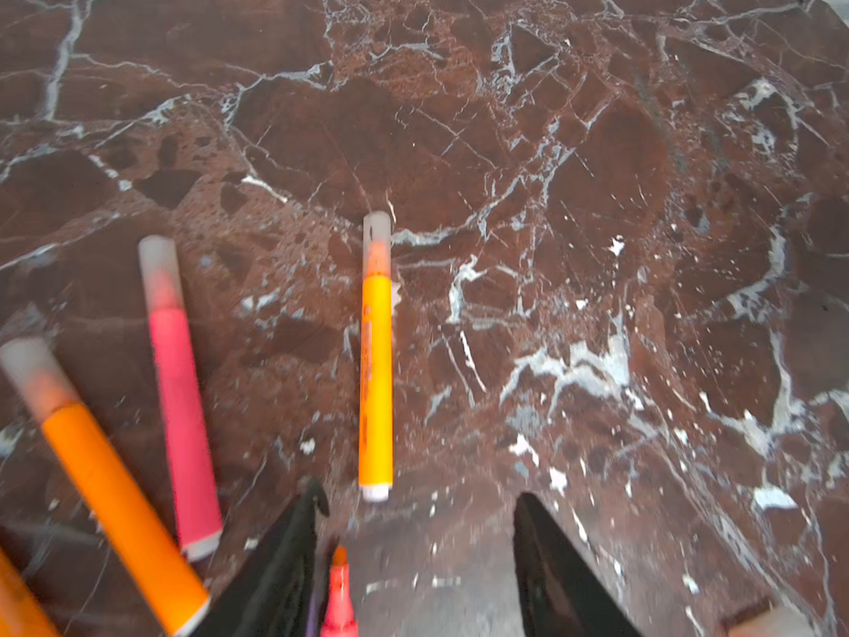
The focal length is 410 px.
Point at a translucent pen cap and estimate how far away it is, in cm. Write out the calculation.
Position in the image: (31, 366)
Endpoints: (13, 340), (57, 409)
Apparent size = √((57 - 13)² + (409 - 340)²) = 82 px
Actual size ≈ 3.5 cm
Distance = focal length · actual size / apparent size = 410 · 3.5 / 82 = 17.5 cm
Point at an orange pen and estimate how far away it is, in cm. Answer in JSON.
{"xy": [174, 591], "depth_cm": 15.7}
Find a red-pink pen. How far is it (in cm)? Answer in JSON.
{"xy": [186, 443], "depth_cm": 17.3}
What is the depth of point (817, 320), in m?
0.284
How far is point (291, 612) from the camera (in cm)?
8.2
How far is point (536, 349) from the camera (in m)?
0.234
